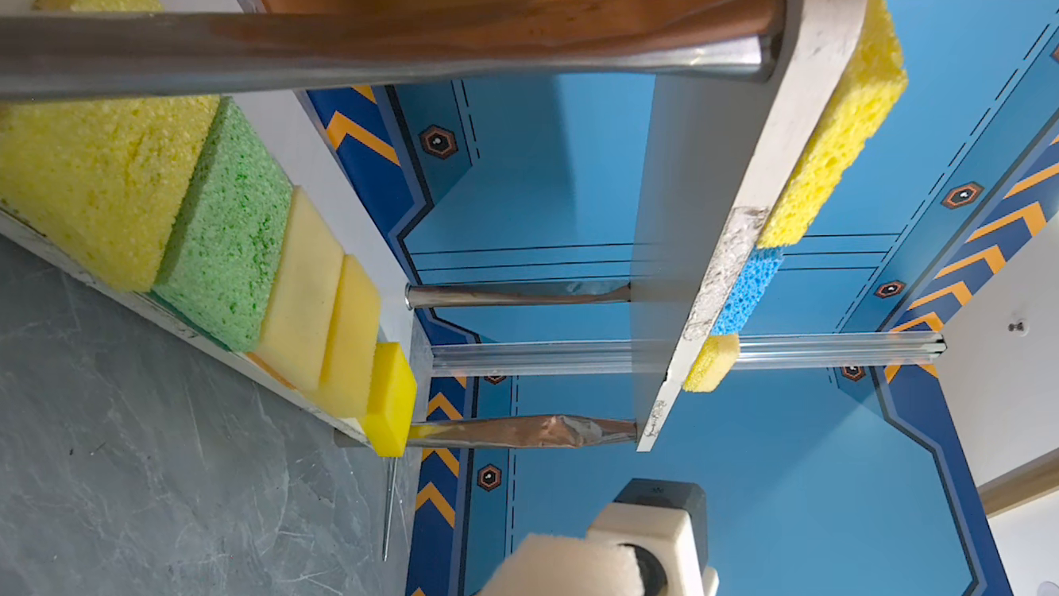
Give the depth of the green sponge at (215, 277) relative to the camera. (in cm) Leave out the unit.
28.3
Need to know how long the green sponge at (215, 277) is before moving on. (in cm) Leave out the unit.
11.4
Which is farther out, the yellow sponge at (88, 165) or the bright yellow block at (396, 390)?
bright yellow block
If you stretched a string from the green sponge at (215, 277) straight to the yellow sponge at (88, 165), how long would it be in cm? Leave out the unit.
7.5
